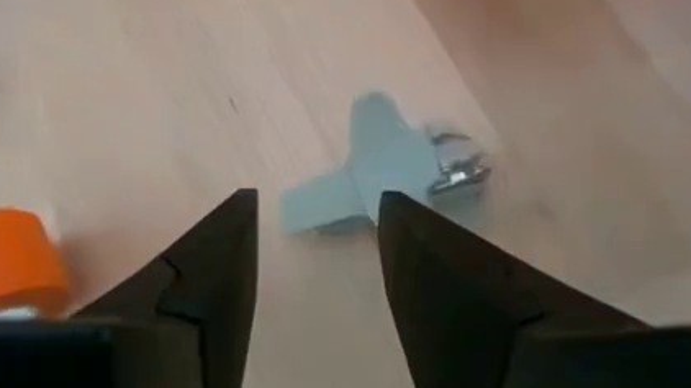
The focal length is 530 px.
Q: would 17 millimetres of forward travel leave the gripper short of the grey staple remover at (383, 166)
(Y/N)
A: Y
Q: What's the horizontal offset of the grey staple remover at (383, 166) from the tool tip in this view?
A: 20 millimetres to the right
